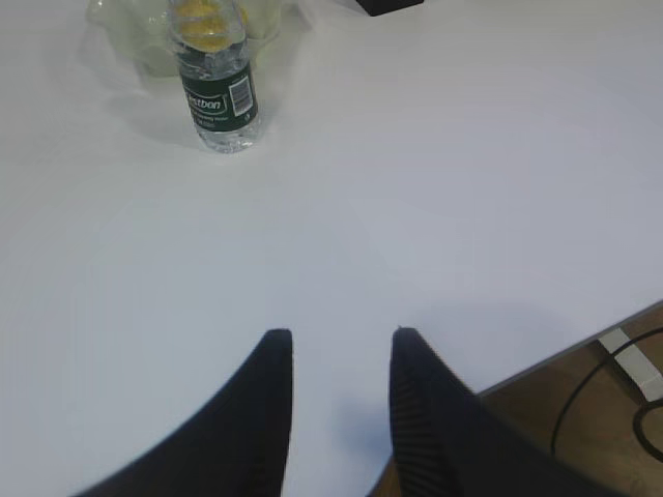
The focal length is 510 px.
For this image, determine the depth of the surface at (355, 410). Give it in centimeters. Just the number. 32.4
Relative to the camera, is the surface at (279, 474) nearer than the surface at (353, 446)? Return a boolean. true
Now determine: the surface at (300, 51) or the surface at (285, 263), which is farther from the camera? surface at (300, 51)
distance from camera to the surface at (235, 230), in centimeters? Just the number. 41.2
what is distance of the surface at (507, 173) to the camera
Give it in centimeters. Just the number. 44.2
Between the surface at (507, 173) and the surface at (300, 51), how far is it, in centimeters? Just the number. 26.4
